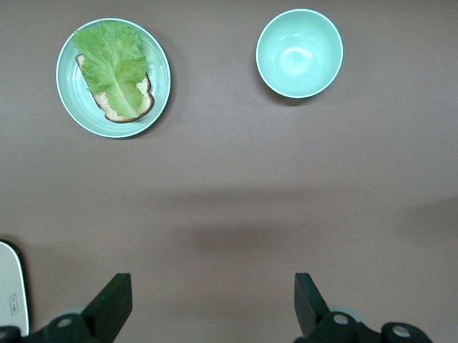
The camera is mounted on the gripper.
Input: Answer right or left: where is the green plate at pixel (76, 99) relative to the mint-green bowl at pixel (299, 49) in the photo?
Output: left
Input: right or left: to end up in the horizontal centre of the frame, which way does the lettuce leaf move?
Output: right
Input: Given a 200 millimeters finger opening, is the lettuce leaf too wide? Return a boolean.
Output: false
